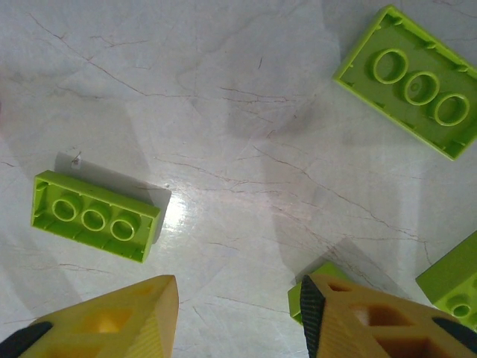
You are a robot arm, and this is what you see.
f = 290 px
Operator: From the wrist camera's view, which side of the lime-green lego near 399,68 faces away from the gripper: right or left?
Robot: right
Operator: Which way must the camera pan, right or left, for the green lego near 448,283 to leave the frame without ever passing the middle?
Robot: left
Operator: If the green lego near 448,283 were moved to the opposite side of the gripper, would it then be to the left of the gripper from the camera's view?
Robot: yes
